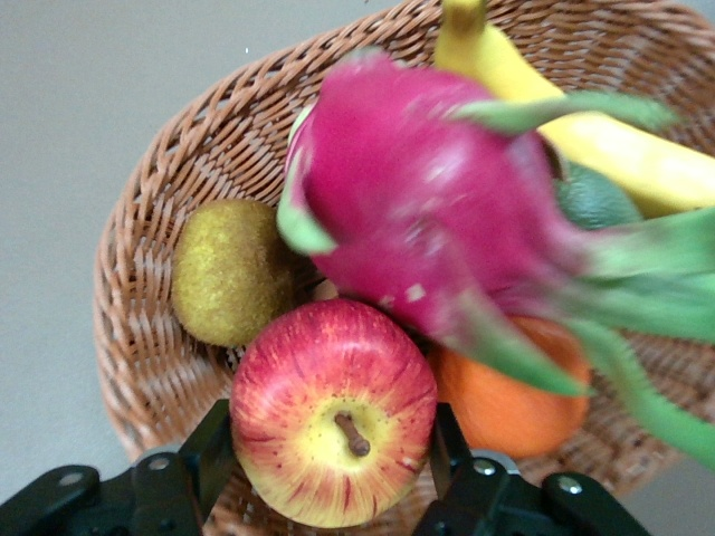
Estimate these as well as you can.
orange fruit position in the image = (509, 403)
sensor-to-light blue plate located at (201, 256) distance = not found
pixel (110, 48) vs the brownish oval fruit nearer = the brownish oval fruit
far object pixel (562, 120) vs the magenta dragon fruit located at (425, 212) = pixel (562, 120)
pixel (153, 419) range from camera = 17.6 centimeters
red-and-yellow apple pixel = (332, 426)
